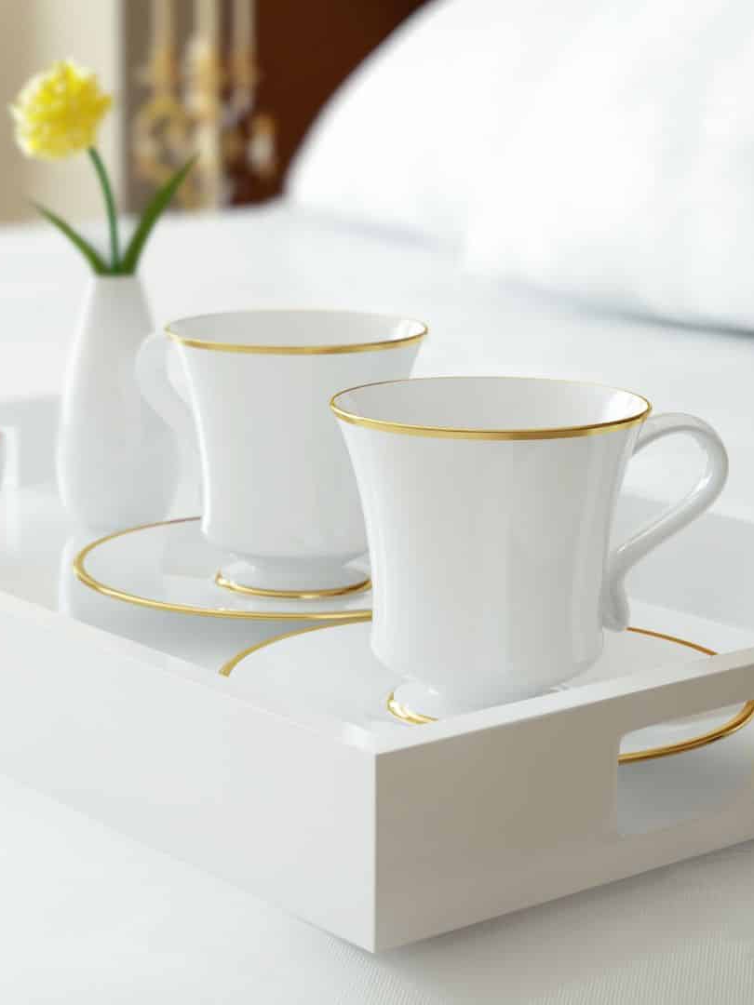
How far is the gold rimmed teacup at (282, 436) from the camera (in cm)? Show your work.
Opposite edges: (137, 360), (417, 358)
Physical size ≈ 9.4 cm
Apparent size = √((417 − 137)² + (360 − 358)²) = 280 px
Focal length ≈ 3820 px
Depth = focal length × physical size / apparent size = 3820 × 9.4 / 280 = 128.2 cm
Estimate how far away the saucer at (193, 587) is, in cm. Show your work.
Opposite edges: (69, 559), (367, 589)
Physical size ≈ 10.2 cm
Apparent size = √((367 − 69)² + (589 − 559)²) = 300 px
Depth = focal length × physical size / apparent size = 3820 × 10.2 / 300 = 129.9 cm
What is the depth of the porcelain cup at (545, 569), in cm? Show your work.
Opposite edges: (352, 469), (728, 469)
Physical size ≈ 11.3 cm
Apparent size = 728 − 352 = 376 px
Depth = focal length × physical size / apparent size = 3820 × 11.3 / 376 = 114.8 cm
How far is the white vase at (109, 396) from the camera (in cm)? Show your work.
Opposite edges: (114, 275), (112, 532)
Physical size ≈ 9.6 cm
Apparent size = √((114 − 112)² + (532 − 275)²) = 257 px
Depth = focal length × physical size / apparent size = 3820 × 9.6 / 257 = 142.7 cm
